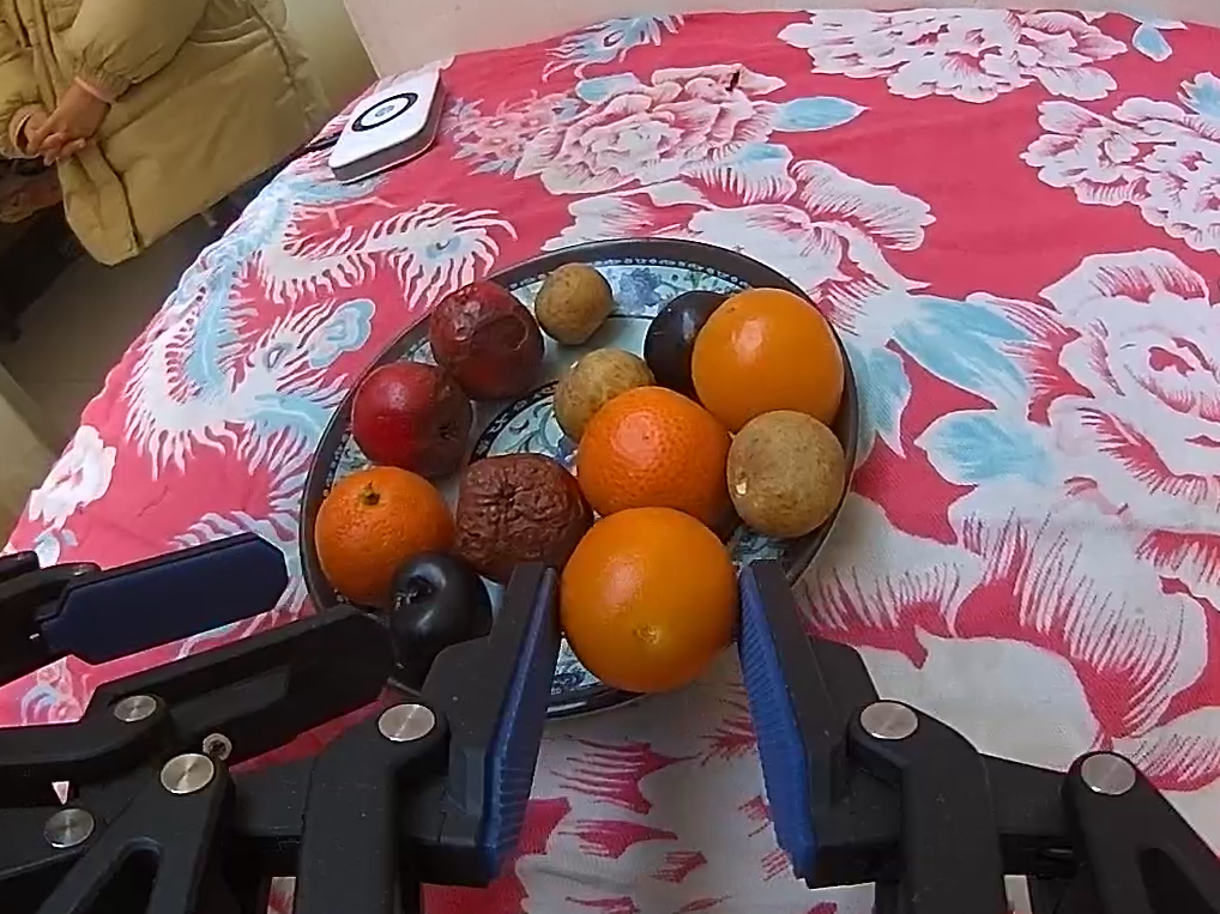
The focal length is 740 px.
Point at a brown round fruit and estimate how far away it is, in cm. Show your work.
Pixel: (786, 460)
Endpoints: (780, 411), (792, 537)
Size in pixels = sqrt((792 - 780)^2 + (537 - 411)^2) = 127 px
Actual size ≈ 2.4 cm
Depth = focal length * actual size / size in pixels = 740 * 2.4 / 127 = 14.0 cm
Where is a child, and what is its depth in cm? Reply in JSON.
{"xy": [142, 60], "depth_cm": 57.1}
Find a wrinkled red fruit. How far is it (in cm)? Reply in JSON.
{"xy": [408, 406], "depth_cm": 17.9}
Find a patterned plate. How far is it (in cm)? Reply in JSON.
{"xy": [647, 272], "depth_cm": 22.4}
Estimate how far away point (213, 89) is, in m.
0.656
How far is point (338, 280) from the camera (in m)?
0.291
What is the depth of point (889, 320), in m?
0.200
